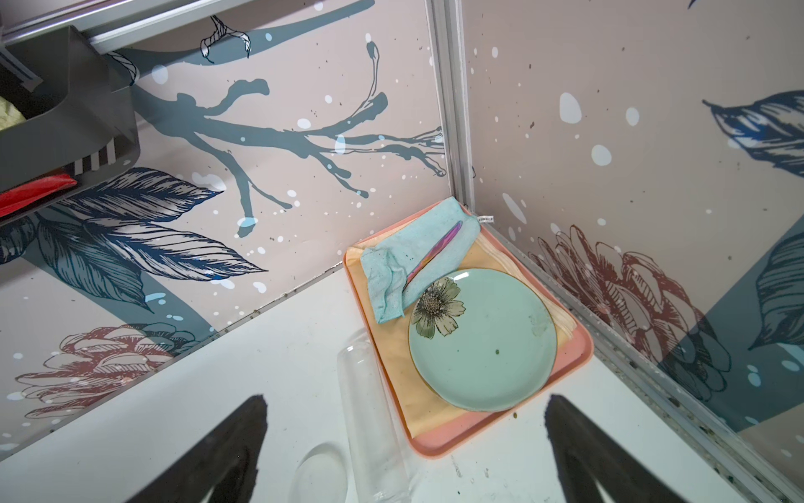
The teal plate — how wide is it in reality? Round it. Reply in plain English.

Best guess: 19 cm.

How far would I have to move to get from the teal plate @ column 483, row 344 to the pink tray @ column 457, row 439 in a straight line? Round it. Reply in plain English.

It's about 11 cm.

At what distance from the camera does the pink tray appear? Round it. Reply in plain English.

Depth: 34 cm.

